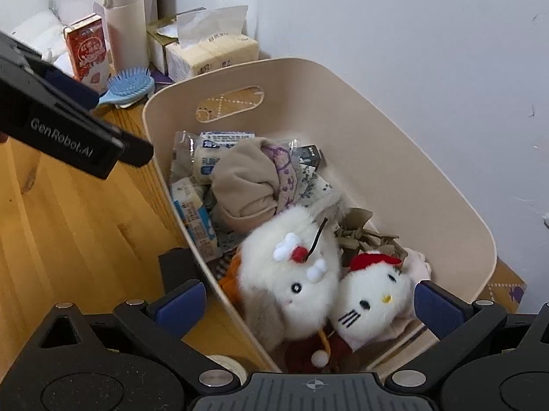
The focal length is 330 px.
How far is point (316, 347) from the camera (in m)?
0.202
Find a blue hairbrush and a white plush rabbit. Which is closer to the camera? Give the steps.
Blue hairbrush: pixel (130, 85), depth ≈ 40.2 cm
White plush rabbit: pixel (288, 286), depth ≈ 18.7 cm
Depths: 18.7 < 40.2
Answer: white plush rabbit
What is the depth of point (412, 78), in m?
0.346
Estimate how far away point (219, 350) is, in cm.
26.1
